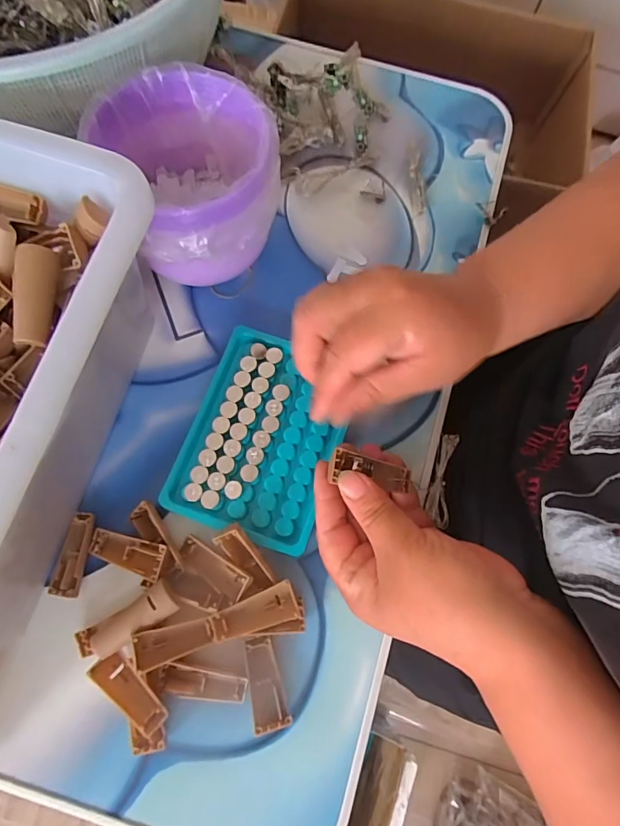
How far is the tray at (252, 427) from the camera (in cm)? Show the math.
Edge pixels: (289, 342), (219, 530)
True size: about 13.2 cm
Apparent size = sqrt((289 - 219)^2 + (530 - 342)^2) = 201 px
Focal length: about 460 px
Depth = focal length * true size / apparent size = 460 * 13.2 / 201 = 30.2 cm
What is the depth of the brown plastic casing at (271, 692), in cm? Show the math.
Edge pixels: (252, 638), (275, 732)
True size: about 5.6 cm
Apparent size = sqrt((275 - 252)^2 + (732 - 638)^2) = 97 px
Depth = focal length * true size / apparent size = 460 * 5.6 / 97 = 26.6 cm
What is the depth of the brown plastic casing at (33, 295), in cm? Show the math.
Edge pixels: (39, 245), (28, 346)
True size: about 5.2 cm
Apparent size = sqrt((39 - 28)^2 + (346 - 245)^2) = 102 px
Depth = focal length * true size / apparent size = 460 * 5.2 / 102 = 23.5 cm
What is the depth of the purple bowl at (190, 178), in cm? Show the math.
Edge pixels: (179, 62), (179, 283)
True size: about 14.8 cm
Apparent size = 283 - 62 = 221 px
Depth = focal length * true size / apparent size = 460 * 14.8 / 221 = 30.8 cm
